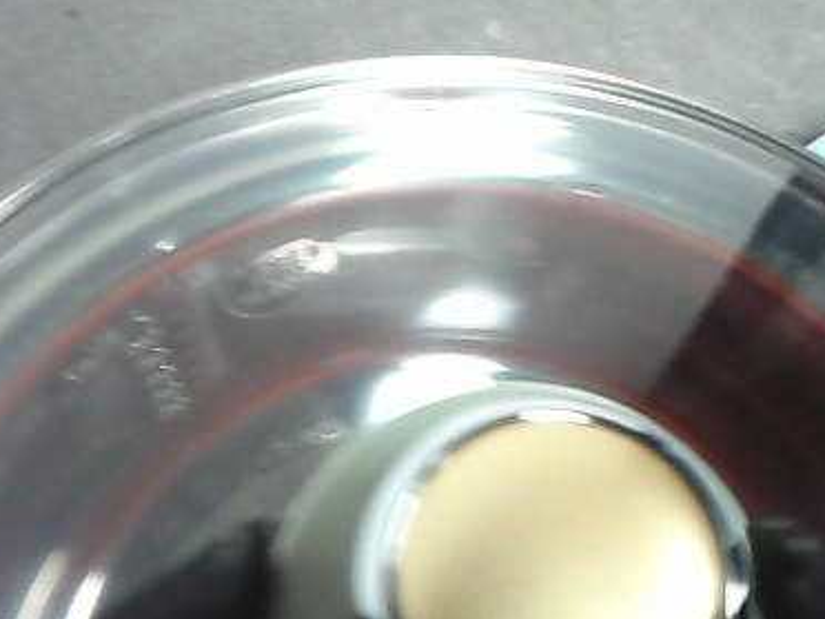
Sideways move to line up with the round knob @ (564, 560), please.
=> right 0.6 cm
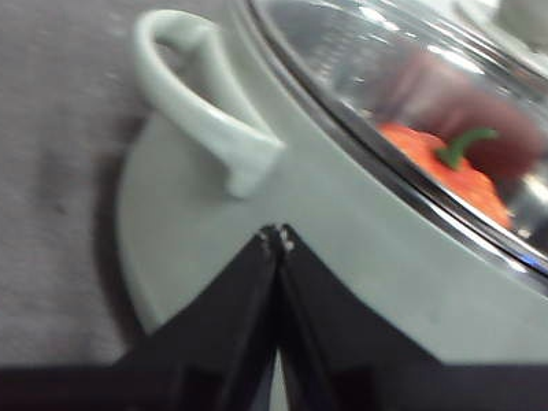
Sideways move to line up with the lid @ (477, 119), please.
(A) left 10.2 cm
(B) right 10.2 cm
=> (B)
